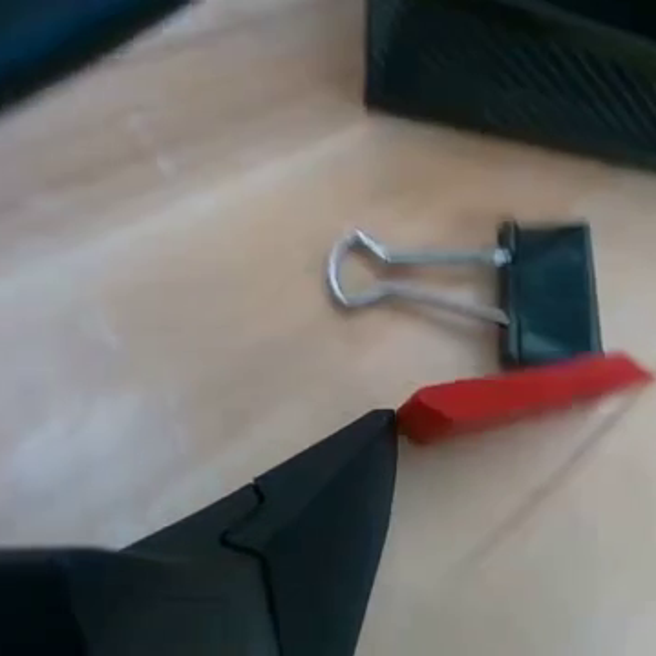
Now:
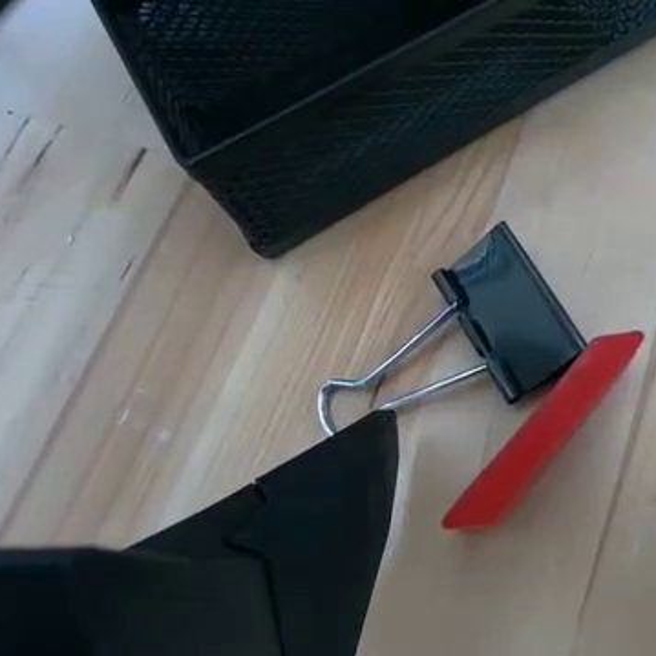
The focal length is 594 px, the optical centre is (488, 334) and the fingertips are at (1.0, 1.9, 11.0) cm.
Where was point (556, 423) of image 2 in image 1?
[538, 396]
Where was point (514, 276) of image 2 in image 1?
[569, 270]
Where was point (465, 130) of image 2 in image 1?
[584, 140]
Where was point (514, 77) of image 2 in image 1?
[645, 133]
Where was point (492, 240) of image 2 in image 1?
[565, 232]
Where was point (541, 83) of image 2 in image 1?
[654, 152]
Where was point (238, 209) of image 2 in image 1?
[378, 50]
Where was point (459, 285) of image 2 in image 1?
[519, 245]
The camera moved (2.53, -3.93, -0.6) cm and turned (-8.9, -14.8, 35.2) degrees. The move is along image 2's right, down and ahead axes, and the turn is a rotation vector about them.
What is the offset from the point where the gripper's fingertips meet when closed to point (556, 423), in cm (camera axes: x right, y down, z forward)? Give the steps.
In image 1: (538, 396)
Lens distortion: small
Corrected for the turn = (538, 396) rotated by (8.9, 14.8, -35.2) degrees = (690, 219)
Shift in y = 219 - 423 = -204 px
Pixels from centre = 219 - 334 = -115 px
Depth = (focal length * move down - pixels from centre * move ahead) / shift = (594 * (-3.93) - (-115) * (-0.6)) / (-204) = (-2334.42 - 69) / (-204) = -2403.42 / (-204) = 11.8 cm
Right of the camera = (x - centre x) * depth / focal length = (556 - 488) * 11.8 / 594 = 1.4 cm
Down from the camera = (y - centre y) * depth / focal length = (423 - 334) * 11.8 / 594 = 1.8 cm
Offset = (right, down, depth) - fingertips = (1.4, 1.8, 11.8) - (1.0, 1.9, 11.0) = (0.4, -0.1, 0.8) cm
Between the fingers? maybe
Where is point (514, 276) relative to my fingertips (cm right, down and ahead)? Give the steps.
In image 1: (569, 270)
Lens distortion: small
Corrected for the turn = (569, 270) rotated by (8.9, 14.8, -35.2) degrees = (642, 85)
Shift in y = 85 - 276 = -191 px
Pixels from centre = 85 - 334 = -249 px
Depth = (focal length * move down - pixels from centre * move ahead) / shift = (594 * (-3.93) - (-249) * (-0.6)) / (-191) = (-2334.42 - 149.4) / (-191) = -2483.82 / (-191) = 13.0 cm
Right of the camera = (x - centre x) * depth / focal length = (514 - 488) * 13.0 / 594 = 0.6 cm
Down from the camera = (y - centre y) * depth / focal length = (276 - 334) * 13.0 / 594 = -1.3 cm
Offset = (right, down, depth) - fingertips = (0.6, -1.3, 13.0) - (1.0, 1.9, 11.0) = (-0.4, -3.2, 2.0) cm
Between the fingers? no
